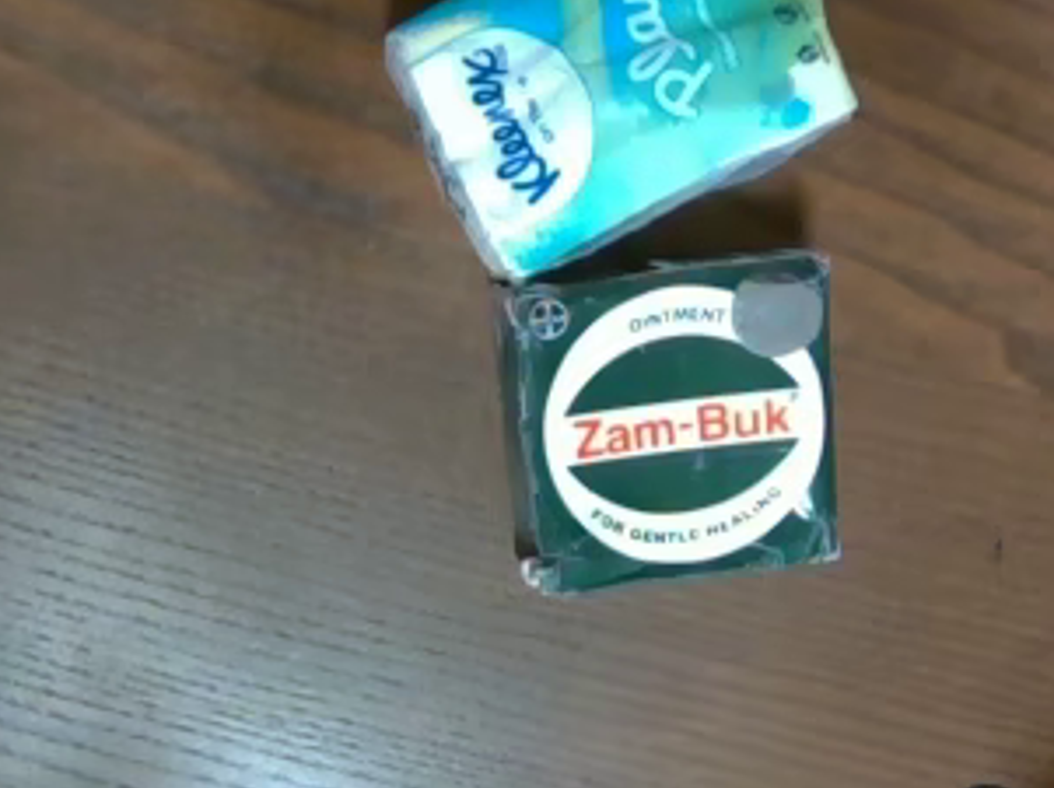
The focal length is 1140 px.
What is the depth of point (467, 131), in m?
0.21
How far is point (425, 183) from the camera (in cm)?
23.7
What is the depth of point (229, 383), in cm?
24.3
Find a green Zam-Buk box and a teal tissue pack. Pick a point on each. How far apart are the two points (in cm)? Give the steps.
Green Zam-Buk box: at (667, 383), depth ~ 22.3 cm
Teal tissue pack: at (621, 71), depth ~ 20.2 cm
Offset across the image ~ 5.6 cm
Depth offset = 22.3 - 20.2 = 2.1 cm
Straight-line distance = sqrt(offset across the image**2 + depth offset**2) = sqrt(5.6**2 + 2.1**2) = 6.0 cm
